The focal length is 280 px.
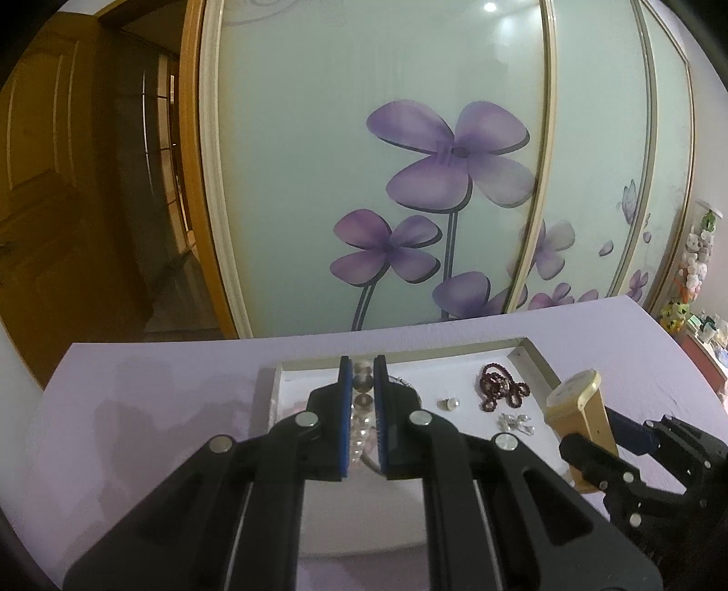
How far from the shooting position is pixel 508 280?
78.9cm

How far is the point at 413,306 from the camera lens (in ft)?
2.55

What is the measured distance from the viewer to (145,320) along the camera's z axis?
146.5 cm

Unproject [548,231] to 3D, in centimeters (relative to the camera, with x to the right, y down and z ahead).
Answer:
(60.4, -21.4, 74.9)

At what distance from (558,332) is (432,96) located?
52.3 cm

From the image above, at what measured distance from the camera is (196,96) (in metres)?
0.38

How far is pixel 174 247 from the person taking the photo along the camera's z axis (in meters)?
2.07

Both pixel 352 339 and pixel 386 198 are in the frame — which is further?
pixel 386 198

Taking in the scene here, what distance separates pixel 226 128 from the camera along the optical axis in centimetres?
44.4

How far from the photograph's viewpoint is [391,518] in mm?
165

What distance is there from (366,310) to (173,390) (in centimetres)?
55.9

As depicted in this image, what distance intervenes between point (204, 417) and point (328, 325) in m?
0.54

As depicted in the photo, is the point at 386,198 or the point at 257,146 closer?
the point at 257,146

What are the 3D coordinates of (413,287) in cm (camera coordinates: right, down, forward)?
(13.4, -2.6, 74.3)

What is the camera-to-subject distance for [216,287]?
610 mm

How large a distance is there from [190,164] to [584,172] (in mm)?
1113

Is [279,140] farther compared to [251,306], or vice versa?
[251,306]
